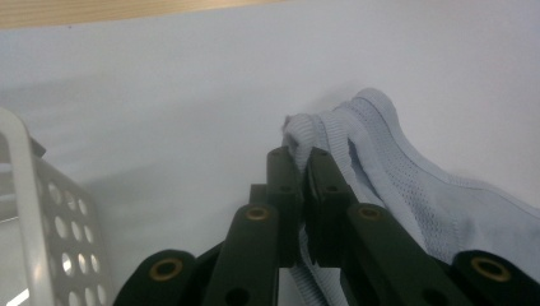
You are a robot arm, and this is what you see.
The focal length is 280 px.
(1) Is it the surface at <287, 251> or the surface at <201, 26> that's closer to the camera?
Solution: surface at <287, 251>
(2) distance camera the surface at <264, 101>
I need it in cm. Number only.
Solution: 21.7
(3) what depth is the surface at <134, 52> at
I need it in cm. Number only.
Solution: 20.7
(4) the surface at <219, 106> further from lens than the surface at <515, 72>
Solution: no
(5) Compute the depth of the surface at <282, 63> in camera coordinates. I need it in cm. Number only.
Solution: 23.3
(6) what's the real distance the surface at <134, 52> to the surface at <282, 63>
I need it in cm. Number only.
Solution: 11.5
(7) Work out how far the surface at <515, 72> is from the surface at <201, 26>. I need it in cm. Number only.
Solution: 33.3
